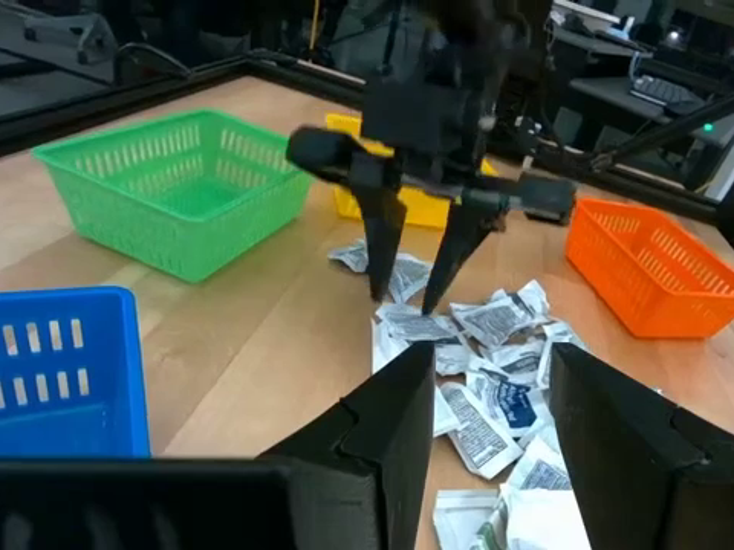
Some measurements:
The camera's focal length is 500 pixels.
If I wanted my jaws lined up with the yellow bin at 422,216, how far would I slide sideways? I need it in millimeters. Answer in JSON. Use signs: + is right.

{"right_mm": -28}

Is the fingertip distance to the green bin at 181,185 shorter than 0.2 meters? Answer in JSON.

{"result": false}

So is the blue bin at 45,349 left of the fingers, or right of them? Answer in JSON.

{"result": "left"}

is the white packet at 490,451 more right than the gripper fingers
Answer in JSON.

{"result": true}

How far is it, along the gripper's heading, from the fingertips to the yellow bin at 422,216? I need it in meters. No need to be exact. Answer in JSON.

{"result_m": 0.34}

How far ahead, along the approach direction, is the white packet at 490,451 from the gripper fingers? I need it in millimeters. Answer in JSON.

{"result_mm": 107}

